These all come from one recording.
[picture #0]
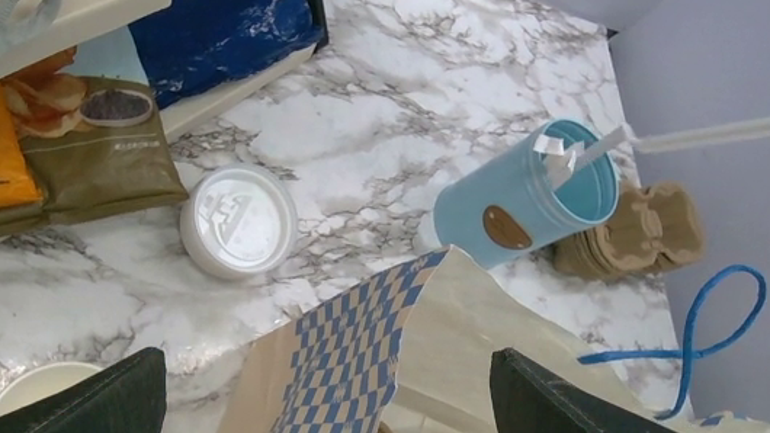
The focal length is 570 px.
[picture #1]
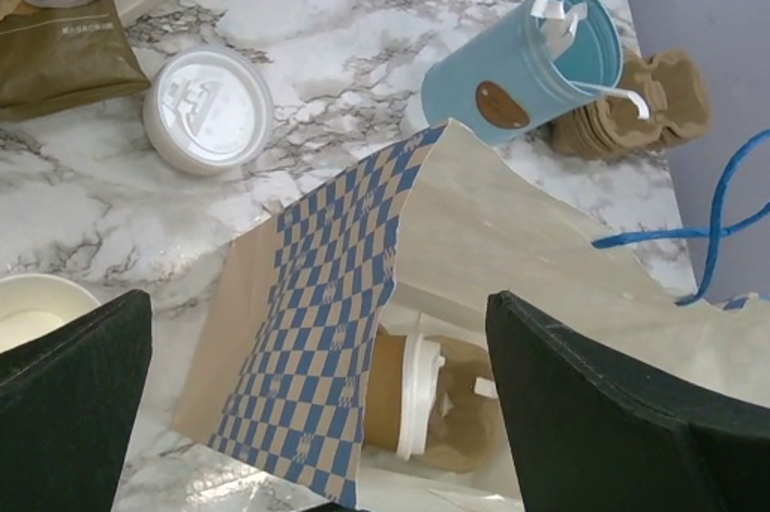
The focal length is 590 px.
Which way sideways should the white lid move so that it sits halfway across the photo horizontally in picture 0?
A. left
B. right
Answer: B
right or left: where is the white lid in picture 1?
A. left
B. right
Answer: A
